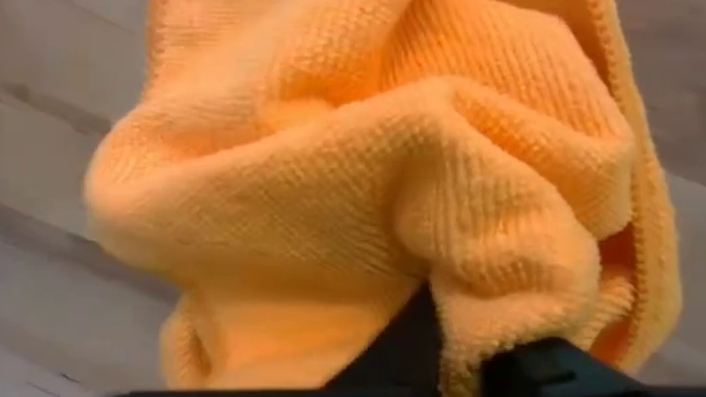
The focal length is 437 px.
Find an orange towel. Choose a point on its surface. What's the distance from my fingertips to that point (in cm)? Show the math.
Where the fingertips would meet: at (457, 301), depth ≈ 10.9 cm
Orange towel: at (480, 324), depth ≈ 8.1 cm
Forward = object depth − fingertip depth = 8.1 − 10.9 = -2.8 cm
Right of the fingertips ≈ 0.2 cm
Down from the fingertips ≈ 0.0 cm
Straight-line distance = √(forward² + right² + down²) = √((-2.8)² + 0.2² + 0.0²) = 2.8 cm
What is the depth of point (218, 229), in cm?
9.6
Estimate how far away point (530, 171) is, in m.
0.089
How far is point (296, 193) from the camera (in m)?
0.093
